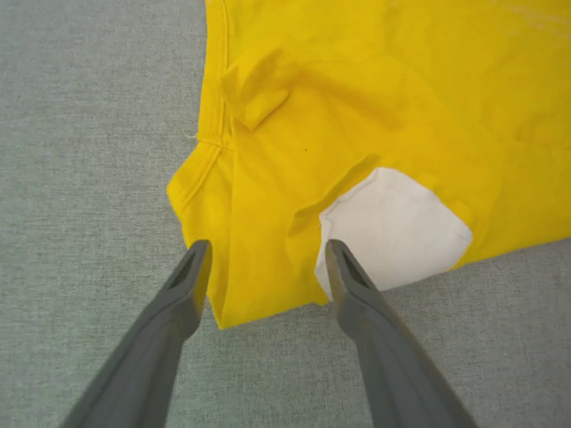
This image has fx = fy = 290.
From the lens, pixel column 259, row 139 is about 140 millimetres away.
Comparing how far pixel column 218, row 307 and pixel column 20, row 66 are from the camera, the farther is pixel column 20, row 66.
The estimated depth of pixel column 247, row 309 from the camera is 113 millimetres.
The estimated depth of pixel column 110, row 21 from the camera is 165 millimetres.
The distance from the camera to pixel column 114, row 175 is 130 millimetres.
